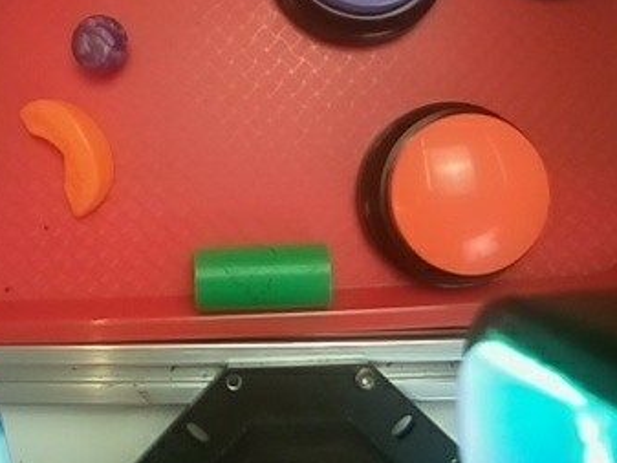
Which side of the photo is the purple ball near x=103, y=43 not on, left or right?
Right
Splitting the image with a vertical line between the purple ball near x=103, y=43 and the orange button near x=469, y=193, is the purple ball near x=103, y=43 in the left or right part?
Left
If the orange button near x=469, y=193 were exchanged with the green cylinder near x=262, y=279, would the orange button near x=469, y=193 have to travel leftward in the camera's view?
Yes
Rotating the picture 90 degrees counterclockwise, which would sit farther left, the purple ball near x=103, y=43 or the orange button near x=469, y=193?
The purple ball
